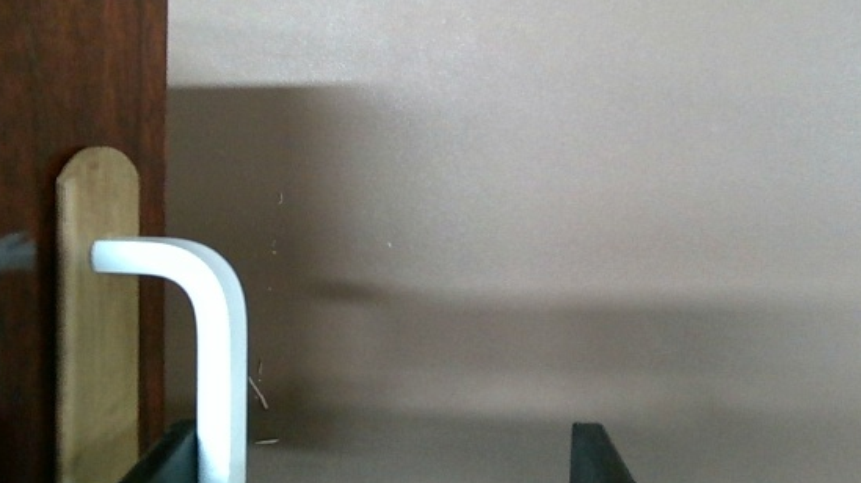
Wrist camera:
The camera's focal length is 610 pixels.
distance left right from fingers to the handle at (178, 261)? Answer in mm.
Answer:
Left: 48 millimeters.
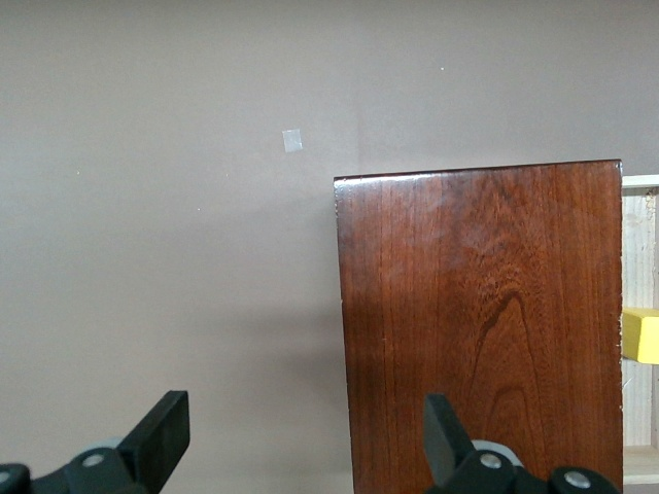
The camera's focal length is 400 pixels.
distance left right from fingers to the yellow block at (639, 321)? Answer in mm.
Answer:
Right: 320 millimeters.
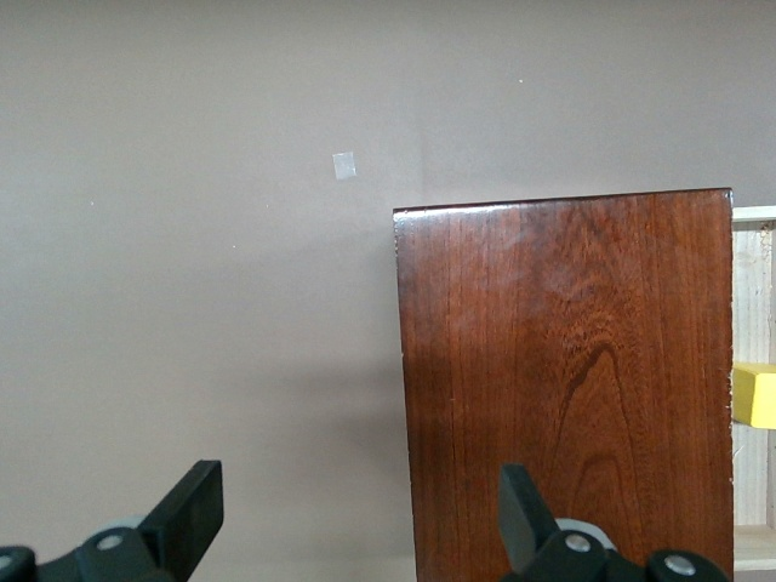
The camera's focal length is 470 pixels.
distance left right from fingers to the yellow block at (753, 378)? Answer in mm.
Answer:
Right: 321 millimeters.
